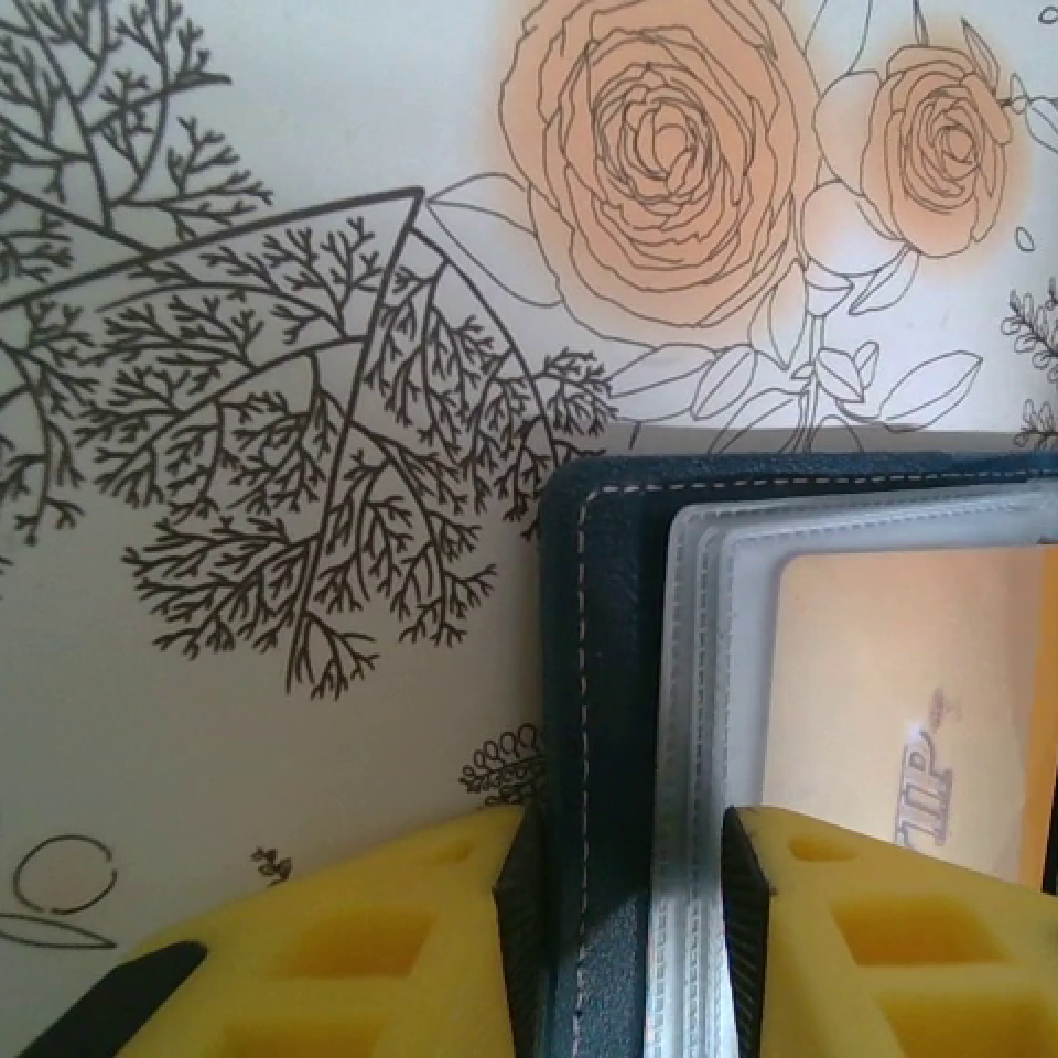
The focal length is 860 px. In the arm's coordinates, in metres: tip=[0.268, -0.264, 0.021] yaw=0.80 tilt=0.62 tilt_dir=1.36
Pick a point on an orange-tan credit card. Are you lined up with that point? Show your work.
Orange-tan credit card: pixel (920, 695)
Going straight down, the gripper lands at: (634, 844)
Offset right in the image: about 0.036 m
Offset up in the image: about 0.013 m
Image right, in the arm's axes = (cos(yaw), sin(yaw)) = (cos(0.80), sin(0.80)) = (0.697, 0.717)
Image up, in the arm's axes = (-sin(yaw), cos(yaw)) = (-0.717, 0.697)
Move = offset right * image right + offset up * image up = 0.036 * (0.697, 0.717) + 0.013 * (-0.717, 0.697) = (0.016, 0.035) m
New position = tip + move = (0.268, -0.264) + (0.016, 0.035) = (0.284, -0.229) m
Distance to move = sqrt(0.016^2 + 0.035^2) = 0.038 m
Lined up (within 0.02 m)? 0.038 >= 0.02, so no
